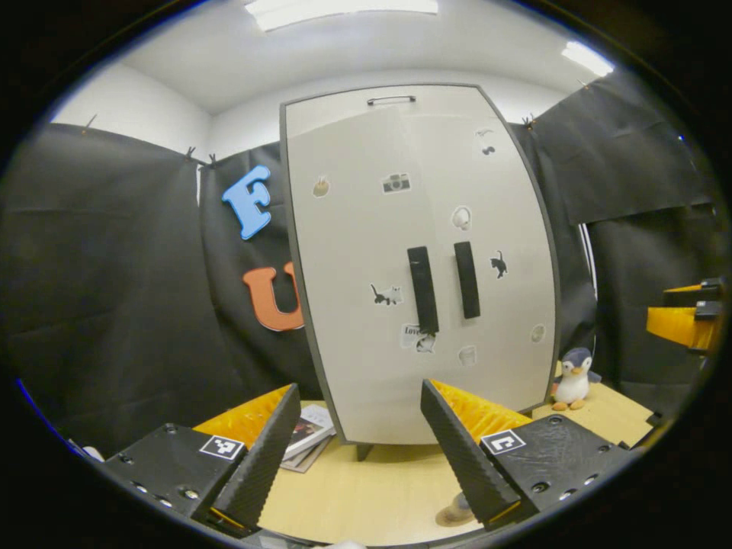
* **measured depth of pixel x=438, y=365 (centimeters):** 38
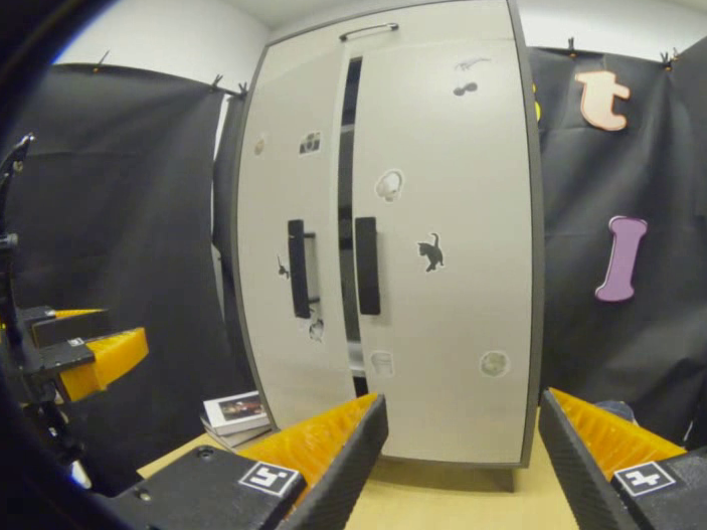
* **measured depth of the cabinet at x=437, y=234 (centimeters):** 40
